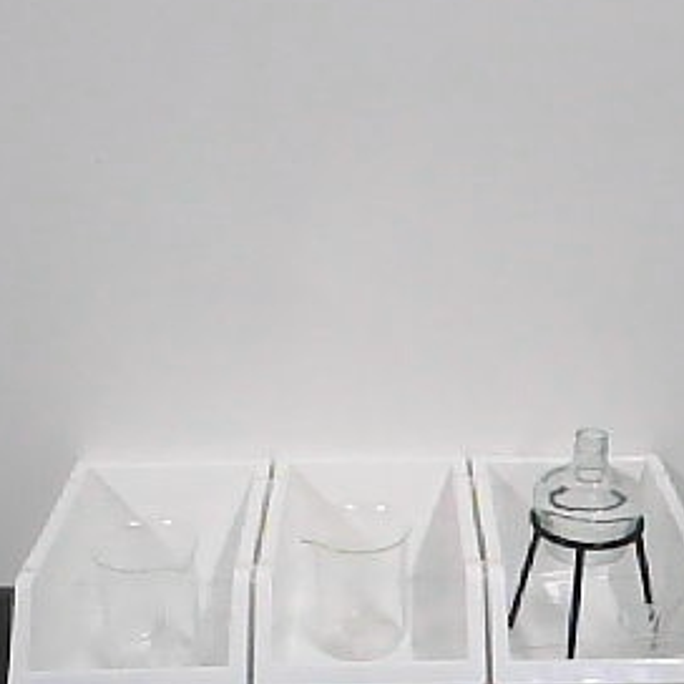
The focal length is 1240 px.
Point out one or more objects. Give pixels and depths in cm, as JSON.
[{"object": "round glass flask", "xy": [592, 499], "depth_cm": 89.2}, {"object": "black wire tripod stand", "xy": [577, 569], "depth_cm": 101.9}]
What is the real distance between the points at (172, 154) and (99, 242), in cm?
8.7
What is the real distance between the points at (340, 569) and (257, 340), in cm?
19.8
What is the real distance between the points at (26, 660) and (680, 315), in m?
0.540
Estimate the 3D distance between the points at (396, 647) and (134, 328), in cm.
31.5
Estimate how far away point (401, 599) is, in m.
0.994
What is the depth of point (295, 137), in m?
0.895
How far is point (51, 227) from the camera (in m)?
0.921
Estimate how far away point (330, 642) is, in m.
0.947
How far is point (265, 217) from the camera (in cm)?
91.9
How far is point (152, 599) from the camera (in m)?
0.995
